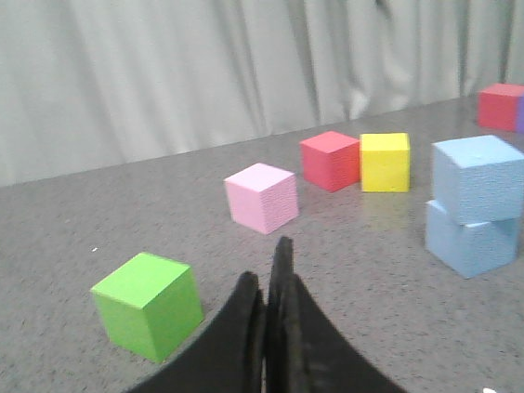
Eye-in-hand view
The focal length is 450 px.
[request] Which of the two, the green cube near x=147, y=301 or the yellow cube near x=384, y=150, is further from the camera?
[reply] yellow cube
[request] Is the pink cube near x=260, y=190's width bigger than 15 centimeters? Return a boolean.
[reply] False
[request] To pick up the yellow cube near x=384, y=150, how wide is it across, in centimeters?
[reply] 6
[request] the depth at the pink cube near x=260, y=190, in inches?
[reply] 21
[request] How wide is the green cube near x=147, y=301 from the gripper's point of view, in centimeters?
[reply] 9
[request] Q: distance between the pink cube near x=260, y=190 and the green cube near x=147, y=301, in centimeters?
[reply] 20
